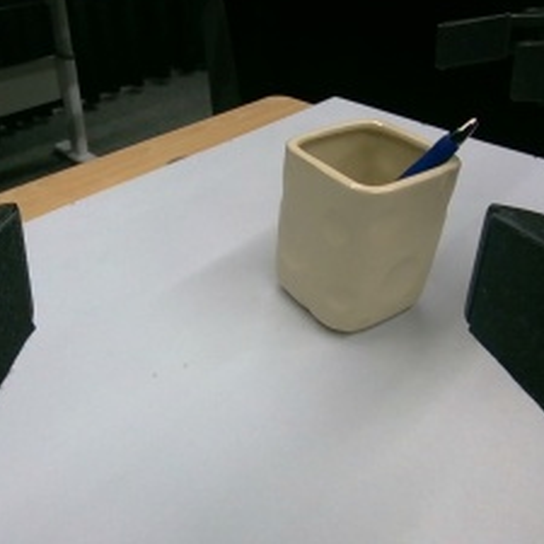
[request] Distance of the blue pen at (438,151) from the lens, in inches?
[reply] 11.8 inches
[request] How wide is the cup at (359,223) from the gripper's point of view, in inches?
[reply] 3.8 inches
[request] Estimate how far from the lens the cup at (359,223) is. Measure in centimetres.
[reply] 28.2 centimetres
